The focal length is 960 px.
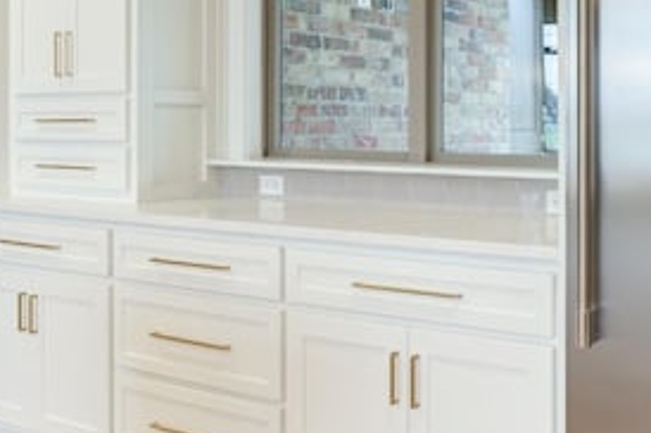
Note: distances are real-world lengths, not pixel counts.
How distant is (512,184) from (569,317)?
0.90m

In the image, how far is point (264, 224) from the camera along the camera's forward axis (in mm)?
2714

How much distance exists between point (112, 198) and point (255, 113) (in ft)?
1.91

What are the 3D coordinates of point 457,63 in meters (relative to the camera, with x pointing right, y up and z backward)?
(0.44, 0.51, -3.15)

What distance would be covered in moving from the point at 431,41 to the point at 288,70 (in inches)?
25.9

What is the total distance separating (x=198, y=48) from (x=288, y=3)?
0.37 m

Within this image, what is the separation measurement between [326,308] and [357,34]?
47.0 inches

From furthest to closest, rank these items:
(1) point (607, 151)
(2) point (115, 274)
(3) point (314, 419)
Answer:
(2) point (115, 274)
(3) point (314, 419)
(1) point (607, 151)

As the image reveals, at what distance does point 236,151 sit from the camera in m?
3.60

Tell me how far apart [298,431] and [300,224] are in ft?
1.81

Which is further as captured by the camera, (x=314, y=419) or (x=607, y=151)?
(x=314, y=419)

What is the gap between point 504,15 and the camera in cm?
304

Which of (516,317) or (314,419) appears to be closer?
(516,317)

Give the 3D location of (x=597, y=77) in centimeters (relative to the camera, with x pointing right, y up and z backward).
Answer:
(57, 29, -192)

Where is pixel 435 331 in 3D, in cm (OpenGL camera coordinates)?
(27, -28, -236)

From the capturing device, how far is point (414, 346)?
241cm

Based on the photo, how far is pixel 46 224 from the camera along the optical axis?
3343 mm

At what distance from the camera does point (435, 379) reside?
238 cm

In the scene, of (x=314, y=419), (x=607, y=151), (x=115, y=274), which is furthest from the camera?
(x=115, y=274)

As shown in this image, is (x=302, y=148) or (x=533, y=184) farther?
(x=302, y=148)

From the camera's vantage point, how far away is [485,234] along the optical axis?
7.90ft

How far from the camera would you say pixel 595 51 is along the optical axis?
6.29ft

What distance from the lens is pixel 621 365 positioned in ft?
6.44
